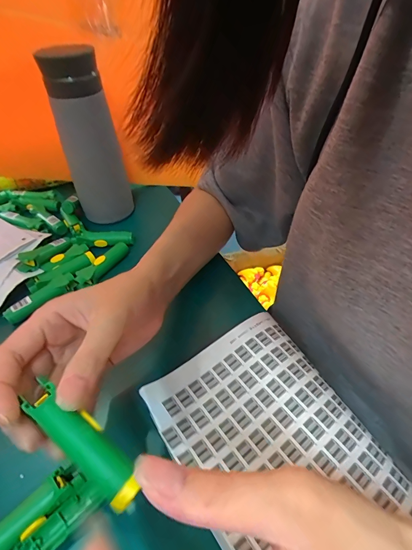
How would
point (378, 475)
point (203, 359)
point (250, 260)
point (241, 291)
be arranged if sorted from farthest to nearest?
point (250, 260) > point (241, 291) > point (203, 359) > point (378, 475)

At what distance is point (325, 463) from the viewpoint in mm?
228

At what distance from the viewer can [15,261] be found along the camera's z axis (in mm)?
362

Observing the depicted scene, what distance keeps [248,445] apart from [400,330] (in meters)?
0.136

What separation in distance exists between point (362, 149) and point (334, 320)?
5.25 inches

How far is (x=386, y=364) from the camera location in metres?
0.229

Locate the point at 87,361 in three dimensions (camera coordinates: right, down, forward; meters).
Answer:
(-0.068, 0.049, 0.181)

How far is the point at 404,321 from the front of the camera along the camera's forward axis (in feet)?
0.691

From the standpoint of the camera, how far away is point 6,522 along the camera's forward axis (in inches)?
8.19

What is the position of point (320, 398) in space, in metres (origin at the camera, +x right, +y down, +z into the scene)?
(0.095, 0.102, 0.261)

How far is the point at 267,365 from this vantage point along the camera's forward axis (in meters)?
0.279

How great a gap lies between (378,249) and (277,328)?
0.429ft

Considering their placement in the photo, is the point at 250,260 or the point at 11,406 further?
the point at 250,260

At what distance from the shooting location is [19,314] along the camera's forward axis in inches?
13.12

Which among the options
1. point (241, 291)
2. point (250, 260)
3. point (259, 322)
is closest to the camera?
point (259, 322)

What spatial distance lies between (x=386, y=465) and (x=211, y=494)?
0.594 ft

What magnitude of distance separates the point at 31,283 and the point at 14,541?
235 millimetres

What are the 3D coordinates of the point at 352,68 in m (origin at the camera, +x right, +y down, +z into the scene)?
(0.091, -0.127, 0.196)

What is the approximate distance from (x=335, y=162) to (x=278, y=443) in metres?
0.204

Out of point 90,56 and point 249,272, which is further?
point 249,272

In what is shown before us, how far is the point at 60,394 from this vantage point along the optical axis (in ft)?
0.541

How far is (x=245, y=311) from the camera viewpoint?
0.396 metres

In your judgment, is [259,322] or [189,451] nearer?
[189,451]
